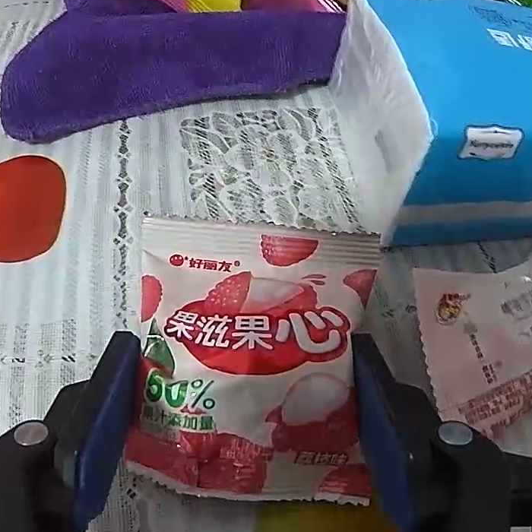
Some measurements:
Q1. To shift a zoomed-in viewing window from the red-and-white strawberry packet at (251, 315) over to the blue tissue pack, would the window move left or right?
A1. Right.

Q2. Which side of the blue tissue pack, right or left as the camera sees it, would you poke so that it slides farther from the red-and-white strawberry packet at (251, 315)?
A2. Left.

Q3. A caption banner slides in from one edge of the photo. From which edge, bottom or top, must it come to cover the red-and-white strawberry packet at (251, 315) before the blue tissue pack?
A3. Bottom.

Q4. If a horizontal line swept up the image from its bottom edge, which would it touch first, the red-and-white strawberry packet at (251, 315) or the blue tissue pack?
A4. The red-and-white strawberry packet.

